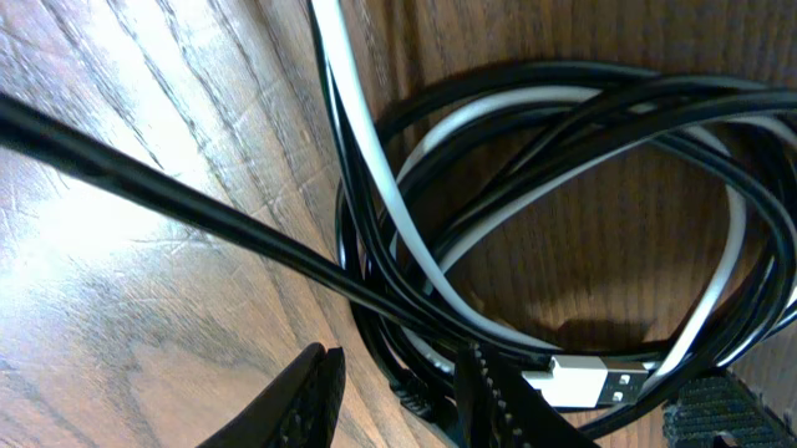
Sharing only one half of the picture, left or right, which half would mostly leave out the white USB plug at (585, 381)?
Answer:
Left
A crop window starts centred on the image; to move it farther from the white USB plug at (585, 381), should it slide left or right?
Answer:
Left
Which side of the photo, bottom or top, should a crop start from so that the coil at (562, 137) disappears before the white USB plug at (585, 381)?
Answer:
Top
